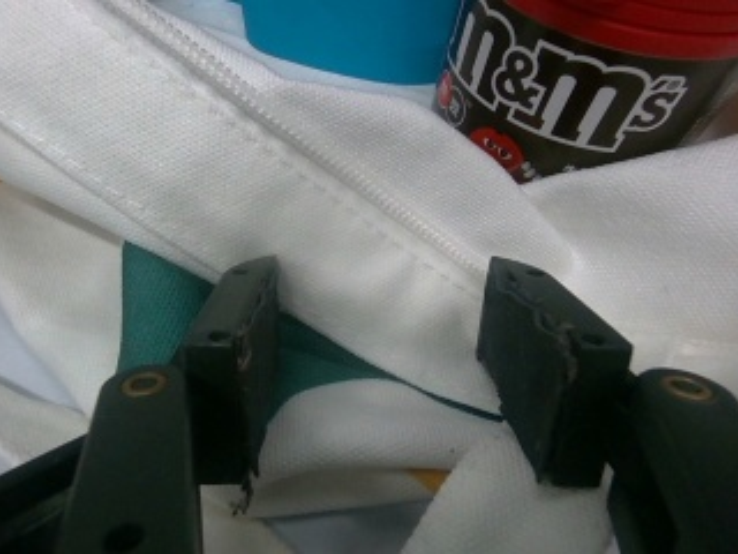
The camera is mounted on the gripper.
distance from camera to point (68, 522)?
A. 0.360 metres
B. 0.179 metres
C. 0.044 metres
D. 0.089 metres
C. 0.044 metres
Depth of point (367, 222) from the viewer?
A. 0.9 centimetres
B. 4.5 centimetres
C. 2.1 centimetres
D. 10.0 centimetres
D. 10.0 centimetres
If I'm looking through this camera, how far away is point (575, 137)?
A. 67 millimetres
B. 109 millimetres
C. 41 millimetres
B. 109 millimetres
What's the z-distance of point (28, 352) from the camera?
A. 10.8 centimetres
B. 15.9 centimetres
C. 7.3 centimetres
A. 10.8 centimetres
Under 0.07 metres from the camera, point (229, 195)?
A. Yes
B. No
B. No
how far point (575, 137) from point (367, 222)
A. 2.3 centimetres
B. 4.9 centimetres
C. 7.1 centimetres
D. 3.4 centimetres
B. 4.9 centimetres
